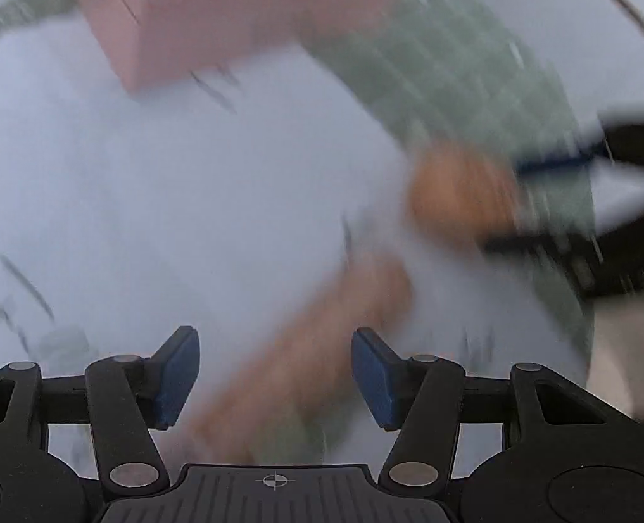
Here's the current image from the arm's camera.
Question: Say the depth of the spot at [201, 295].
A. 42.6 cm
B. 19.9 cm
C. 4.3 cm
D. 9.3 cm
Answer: B

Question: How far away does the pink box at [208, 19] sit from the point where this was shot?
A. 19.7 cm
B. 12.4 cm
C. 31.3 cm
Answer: A

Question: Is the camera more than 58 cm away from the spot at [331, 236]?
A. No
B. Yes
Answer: A

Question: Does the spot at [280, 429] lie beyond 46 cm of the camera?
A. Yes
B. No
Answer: B

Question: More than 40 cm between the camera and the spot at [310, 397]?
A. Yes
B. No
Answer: B

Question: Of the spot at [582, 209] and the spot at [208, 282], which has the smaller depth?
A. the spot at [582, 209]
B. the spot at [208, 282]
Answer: B

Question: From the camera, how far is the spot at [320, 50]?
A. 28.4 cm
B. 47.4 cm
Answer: A

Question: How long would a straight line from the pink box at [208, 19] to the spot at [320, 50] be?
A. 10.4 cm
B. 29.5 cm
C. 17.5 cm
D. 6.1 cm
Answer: A

